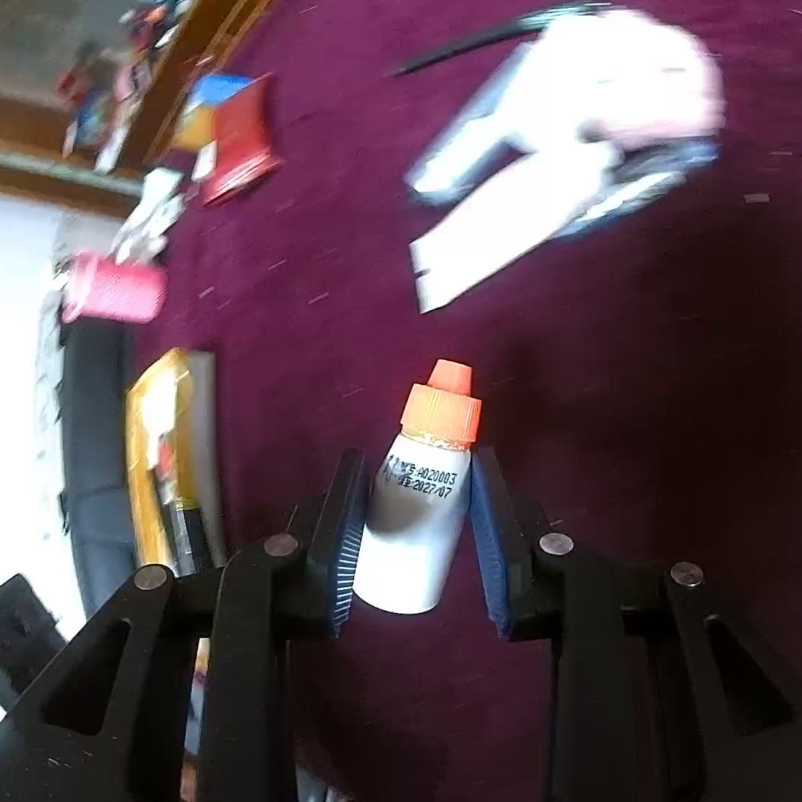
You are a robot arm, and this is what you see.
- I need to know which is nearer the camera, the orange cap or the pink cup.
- The orange cap is the nearer one.
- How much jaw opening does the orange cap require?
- I'd say 2.0 centimetres.
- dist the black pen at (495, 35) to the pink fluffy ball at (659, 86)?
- About 12.4 centimetres apart.
